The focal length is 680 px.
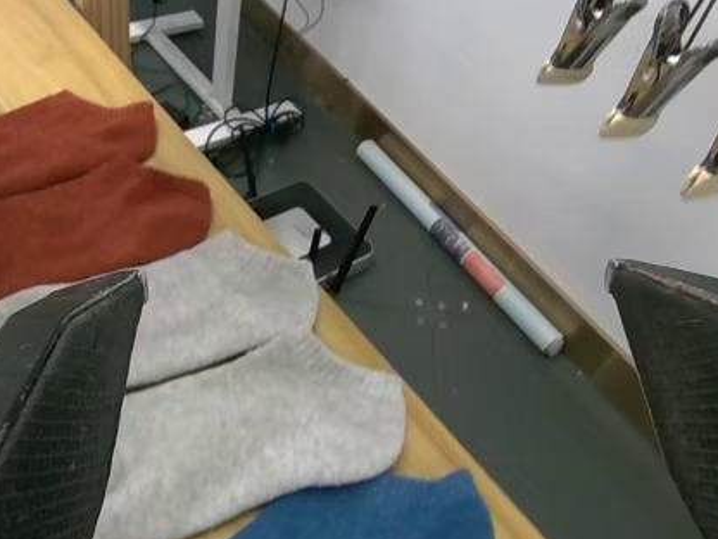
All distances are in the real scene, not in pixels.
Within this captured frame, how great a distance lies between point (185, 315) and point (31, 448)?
34.2 centimetres

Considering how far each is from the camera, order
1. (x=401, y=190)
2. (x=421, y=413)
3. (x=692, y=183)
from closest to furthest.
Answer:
(x=692, y=183)
(x=421, y=413)
(x=401, y=190)

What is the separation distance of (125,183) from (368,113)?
112.4 cm

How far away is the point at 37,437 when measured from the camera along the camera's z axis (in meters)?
0.068

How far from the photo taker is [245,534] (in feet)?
1.055

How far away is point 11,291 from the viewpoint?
1.276 ft

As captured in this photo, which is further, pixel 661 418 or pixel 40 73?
pixel 40 73

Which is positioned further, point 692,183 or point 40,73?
point 40,73

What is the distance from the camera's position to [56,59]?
558mm

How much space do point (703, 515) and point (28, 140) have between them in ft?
1.656

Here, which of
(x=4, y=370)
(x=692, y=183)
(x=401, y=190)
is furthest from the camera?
(x=401, y=190)

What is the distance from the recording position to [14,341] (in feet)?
0.246

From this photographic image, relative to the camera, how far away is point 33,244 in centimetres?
41.3

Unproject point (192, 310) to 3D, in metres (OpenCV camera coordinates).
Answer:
(-0.101, 0.024, 0.406)

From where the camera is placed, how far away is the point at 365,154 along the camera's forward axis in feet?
4.934

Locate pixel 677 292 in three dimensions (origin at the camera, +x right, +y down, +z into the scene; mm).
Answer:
(42, 3, 92)

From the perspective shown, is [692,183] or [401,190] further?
[401,190]

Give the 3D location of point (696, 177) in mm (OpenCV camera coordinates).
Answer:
(136, -38, 276)

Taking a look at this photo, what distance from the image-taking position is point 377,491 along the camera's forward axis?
1.158ft

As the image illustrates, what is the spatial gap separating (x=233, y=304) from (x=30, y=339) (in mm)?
343

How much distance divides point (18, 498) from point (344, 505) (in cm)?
29.6

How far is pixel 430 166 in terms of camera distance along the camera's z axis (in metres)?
1.423
